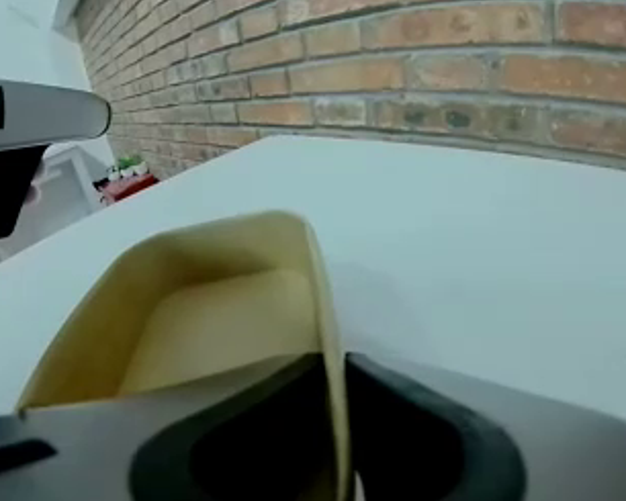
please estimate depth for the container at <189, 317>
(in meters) around 0.175 m
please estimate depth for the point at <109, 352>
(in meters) around 0.156 m
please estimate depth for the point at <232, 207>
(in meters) around 0.324 m
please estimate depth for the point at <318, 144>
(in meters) around 0.472 m
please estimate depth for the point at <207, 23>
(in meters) around 0.553 m
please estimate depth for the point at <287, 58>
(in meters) around 0.470 m
